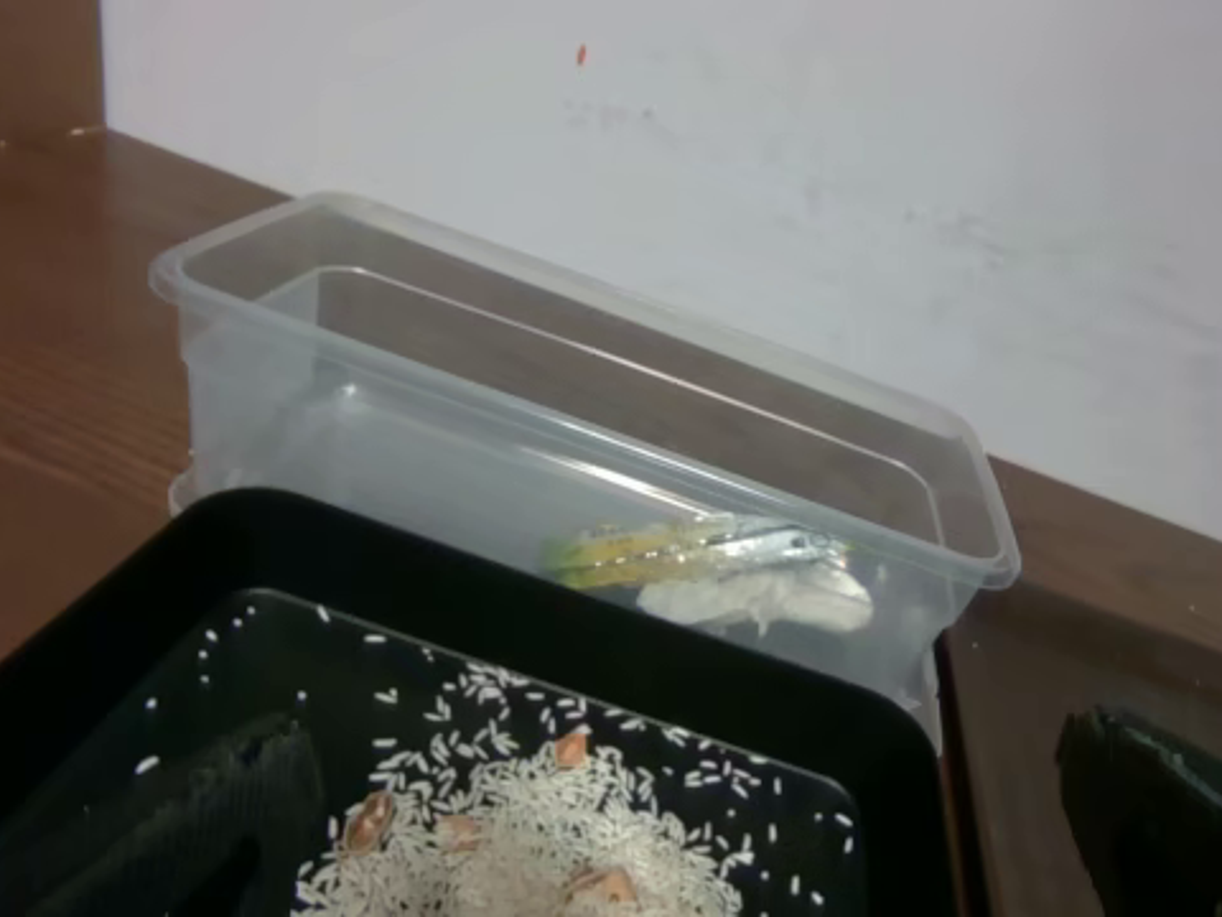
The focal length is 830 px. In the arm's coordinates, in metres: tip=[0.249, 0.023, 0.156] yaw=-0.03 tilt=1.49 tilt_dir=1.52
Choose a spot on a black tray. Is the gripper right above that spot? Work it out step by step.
Black tray: pixel (34, 742)
Where the gripper would land: below the image
Error right in the image ≈ -0.131 m
Error up in the image ≈ 0.081 m
Image right, in the arm's axes = (cos(yaw), sin(yaw)) = (cos(-0.03), sin(-0.03)) = (1.000, -0.030)
Image up, in the arm's axes = (-sin(yaw), cos(yaw)) = (0.030, 1.000)
Move = error right × image right + error up × image up = -0.131 × (1.000, -0.030) + 0.081 × (0.030, 1.000) = (-0.129, 0.085) m
New position = tip + move = (0.249, 0.023) + (-0.129, 0.085) = (0.120, 0.108) m
Distance to move = √((-0.129)² + 0.085²) = 0.154 m
Lined up (within 0.02 m)? 0.154 ≥ 0.02, so no
